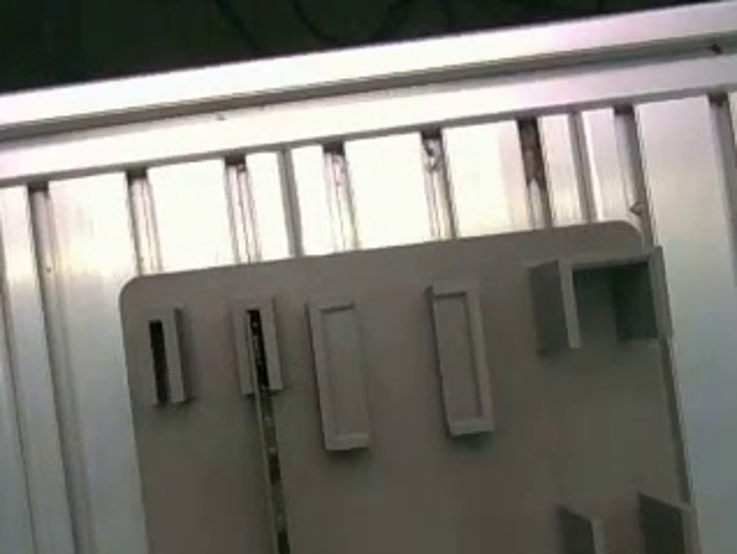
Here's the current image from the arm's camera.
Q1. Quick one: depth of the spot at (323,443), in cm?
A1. Approximately 35.3 cm.

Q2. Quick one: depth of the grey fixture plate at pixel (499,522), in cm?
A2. Approximately 35.8 cm.

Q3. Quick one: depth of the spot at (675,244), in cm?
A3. Approximately 38.1 cm.

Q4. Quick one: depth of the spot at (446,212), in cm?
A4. Approximately 37.7 cm.

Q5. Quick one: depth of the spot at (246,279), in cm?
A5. Approximately 35.7 cm.

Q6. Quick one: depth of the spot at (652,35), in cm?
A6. Approximately 38.6 cm.

